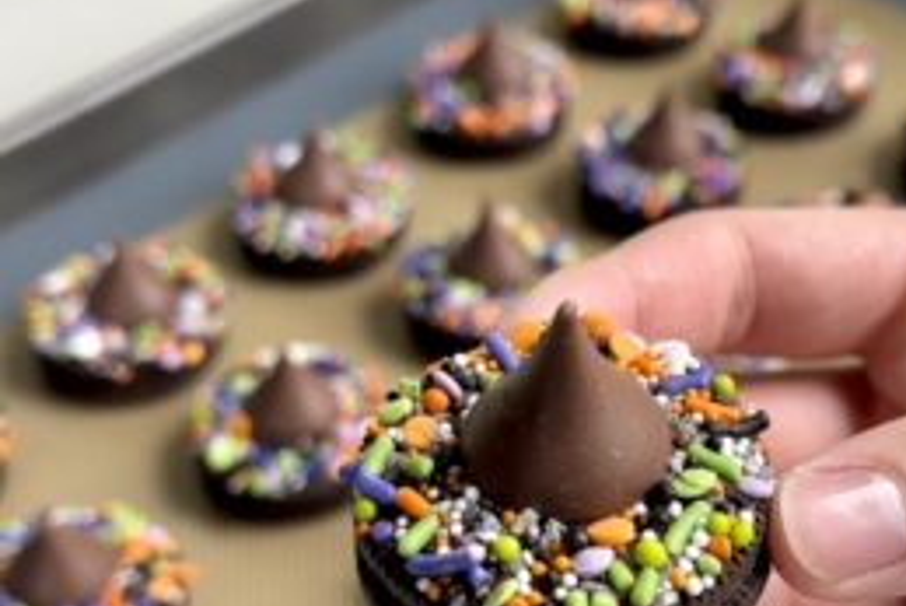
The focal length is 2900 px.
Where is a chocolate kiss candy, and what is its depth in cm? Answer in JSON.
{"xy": [568, 432], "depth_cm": 30.6}
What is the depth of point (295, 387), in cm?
45.9
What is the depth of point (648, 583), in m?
0.303
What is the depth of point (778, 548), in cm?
31.7
